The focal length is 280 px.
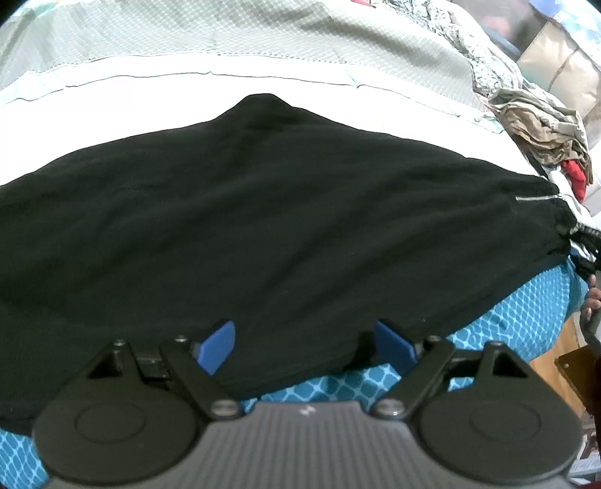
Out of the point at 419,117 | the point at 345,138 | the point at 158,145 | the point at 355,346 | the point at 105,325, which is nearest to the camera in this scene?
the point at 105,325

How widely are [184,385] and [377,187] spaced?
22.4 cm

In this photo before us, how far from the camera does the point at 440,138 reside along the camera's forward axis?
1.170 feet

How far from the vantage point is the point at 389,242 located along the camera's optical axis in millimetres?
216

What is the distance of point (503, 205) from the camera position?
30.2cm

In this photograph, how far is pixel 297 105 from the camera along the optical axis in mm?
306

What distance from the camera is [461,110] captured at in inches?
18.33

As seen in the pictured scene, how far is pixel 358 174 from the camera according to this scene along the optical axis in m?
0.24

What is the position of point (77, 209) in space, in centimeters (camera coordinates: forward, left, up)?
(15.1, 16.8, 3.6)

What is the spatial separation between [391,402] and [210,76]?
391 mm

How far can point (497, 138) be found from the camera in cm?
45.3

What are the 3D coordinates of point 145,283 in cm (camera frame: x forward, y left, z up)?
(15.0, 9.8, -1.5)

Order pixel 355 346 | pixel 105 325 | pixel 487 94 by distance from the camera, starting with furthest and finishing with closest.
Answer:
1. pixel 487 94
2. pixel 355 346
3. pixel 105 325

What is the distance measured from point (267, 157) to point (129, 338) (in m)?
0.17

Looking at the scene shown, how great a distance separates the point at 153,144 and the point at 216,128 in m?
0.06

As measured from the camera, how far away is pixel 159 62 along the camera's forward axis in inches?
11.38

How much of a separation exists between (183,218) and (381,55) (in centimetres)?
55.3

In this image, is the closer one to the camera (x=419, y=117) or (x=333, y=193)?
(x=333, y=193)

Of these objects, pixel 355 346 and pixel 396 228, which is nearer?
pixel 355 346

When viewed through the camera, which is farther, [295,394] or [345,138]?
[345,138]

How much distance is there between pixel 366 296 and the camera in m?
0.19

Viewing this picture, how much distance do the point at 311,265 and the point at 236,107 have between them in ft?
0.55

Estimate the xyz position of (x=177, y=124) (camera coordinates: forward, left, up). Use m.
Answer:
(0.236, 0.130, 0.135)
